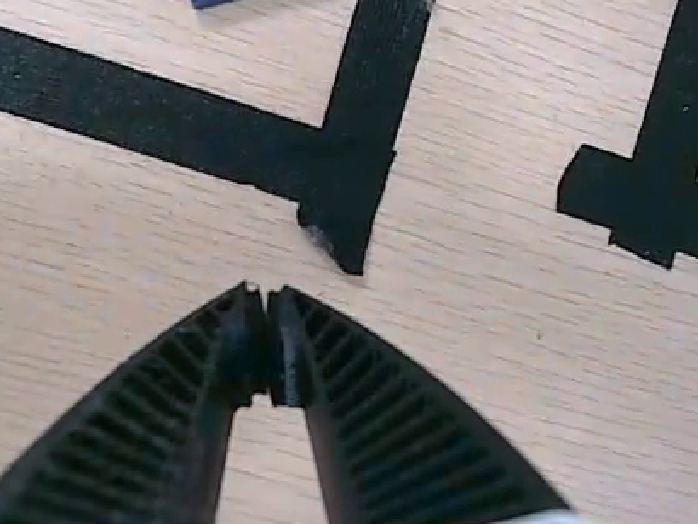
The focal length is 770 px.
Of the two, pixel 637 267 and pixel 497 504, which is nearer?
pixel 497 504

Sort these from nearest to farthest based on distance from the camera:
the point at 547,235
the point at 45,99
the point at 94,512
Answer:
the point at 94,512 < the point at 45,99 < the point at 547,235

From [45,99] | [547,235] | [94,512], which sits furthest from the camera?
[547,235]

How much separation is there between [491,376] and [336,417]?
0.334 feet

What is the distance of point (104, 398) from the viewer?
0.333 ft

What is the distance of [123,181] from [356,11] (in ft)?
0.228

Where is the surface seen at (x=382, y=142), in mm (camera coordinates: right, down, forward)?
(8, -29, 188)

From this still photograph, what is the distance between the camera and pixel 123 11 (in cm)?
17.7

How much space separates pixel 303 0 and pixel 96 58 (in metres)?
0.051

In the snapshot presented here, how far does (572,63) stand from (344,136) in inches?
2.40

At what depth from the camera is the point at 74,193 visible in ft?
0.587

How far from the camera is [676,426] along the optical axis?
0.205 metres

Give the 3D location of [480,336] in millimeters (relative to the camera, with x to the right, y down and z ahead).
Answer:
(33, 18, 196)

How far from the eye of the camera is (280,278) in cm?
18.8

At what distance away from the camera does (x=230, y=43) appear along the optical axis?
0.181 metres

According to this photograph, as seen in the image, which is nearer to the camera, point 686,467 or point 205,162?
point 205,162

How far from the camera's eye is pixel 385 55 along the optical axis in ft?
0.612

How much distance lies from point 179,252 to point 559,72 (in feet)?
0.342

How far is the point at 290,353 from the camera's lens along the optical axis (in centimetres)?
11.9

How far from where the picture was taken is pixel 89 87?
6.97 inches

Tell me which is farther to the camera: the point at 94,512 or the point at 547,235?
the point at 547,235

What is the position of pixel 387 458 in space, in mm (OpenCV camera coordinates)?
(5, 23, 94)

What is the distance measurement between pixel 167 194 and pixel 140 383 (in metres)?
0.085
